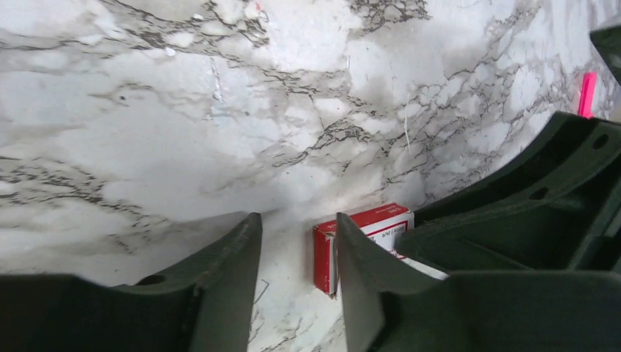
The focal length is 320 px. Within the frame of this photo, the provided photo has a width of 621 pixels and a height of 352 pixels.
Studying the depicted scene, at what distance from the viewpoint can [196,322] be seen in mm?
61

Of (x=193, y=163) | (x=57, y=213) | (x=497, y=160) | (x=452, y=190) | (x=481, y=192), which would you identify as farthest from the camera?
(x=497, y=160)

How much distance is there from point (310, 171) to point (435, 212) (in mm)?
97

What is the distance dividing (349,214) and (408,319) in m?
0.14

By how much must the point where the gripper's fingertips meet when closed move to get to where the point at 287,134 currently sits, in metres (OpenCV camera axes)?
(-0.006, -0.041, 0.007)

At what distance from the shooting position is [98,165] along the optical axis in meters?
0.11

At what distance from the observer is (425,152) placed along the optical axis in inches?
9.02

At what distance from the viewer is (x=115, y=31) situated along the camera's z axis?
107 millimetres

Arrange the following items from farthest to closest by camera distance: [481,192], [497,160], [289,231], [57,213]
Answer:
[497,160]
[481,192]
[289,231]
[57,213]

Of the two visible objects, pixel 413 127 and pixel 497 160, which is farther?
pixel 497 160

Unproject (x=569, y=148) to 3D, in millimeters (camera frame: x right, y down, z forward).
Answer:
(147, -18, 180)

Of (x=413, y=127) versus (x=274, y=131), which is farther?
(x=413, y=127)

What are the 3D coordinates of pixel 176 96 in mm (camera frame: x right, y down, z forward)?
(-53, -32, 122)

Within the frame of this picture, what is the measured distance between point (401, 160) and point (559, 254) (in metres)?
0.10

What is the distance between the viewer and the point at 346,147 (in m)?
0.18

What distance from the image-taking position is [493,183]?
19.7 centimetres

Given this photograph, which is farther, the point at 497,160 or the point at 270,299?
the point at 497,160

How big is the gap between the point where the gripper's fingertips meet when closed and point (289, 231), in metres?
0.02

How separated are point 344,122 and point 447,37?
11.0 centimetres

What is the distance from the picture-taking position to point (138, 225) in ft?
0.40

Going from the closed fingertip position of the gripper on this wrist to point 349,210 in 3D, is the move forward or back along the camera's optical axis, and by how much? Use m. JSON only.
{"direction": "forward", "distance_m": 0.043}

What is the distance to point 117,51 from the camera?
108 millimetres

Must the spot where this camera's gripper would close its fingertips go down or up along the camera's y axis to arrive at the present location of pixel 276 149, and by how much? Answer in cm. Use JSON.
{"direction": "up", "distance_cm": 3.3}

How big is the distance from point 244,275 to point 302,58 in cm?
10.4

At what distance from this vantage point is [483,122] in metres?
0.27

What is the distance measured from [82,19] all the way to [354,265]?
114mm

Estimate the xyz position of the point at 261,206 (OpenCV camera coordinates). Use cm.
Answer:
(-2.5, 1.3, 15.4)
